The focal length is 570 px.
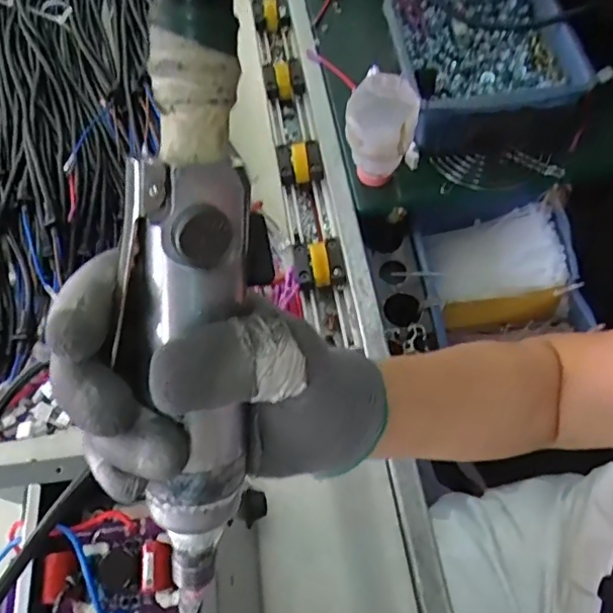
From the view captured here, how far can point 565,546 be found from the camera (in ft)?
1.636

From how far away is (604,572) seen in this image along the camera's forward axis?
0.466 m

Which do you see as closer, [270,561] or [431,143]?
[270,561]

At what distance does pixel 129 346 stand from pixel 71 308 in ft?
0.108

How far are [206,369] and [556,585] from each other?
456 mm

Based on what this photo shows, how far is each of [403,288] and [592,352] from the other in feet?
0.873

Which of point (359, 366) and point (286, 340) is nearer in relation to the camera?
point (286, 340)

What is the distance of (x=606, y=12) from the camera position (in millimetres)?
610

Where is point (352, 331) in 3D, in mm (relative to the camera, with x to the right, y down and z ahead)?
(48, 26, 601)

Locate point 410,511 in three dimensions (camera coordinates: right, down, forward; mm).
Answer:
(84, 165, 464)

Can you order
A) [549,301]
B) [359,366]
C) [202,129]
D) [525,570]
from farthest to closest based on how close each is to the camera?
[549,301] > [525,570] > [359,366] > [202,129]

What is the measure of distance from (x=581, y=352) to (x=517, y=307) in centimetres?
26.6

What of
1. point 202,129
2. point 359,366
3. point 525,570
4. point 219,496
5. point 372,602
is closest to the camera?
point 202,129

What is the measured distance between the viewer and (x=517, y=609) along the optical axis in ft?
1.670

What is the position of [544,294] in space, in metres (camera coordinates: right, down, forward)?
(0.248, -0.012, 0.597)

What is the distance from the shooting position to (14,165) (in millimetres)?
736

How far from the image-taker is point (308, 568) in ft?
1.486

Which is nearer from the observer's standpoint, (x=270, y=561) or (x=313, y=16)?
(x=270, y=561)

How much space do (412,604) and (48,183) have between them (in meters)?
0.612

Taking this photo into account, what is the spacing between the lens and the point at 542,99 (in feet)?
1.852

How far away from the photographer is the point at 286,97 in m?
0.750

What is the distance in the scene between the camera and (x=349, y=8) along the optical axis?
2.696ft

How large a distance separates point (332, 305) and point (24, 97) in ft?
1.796
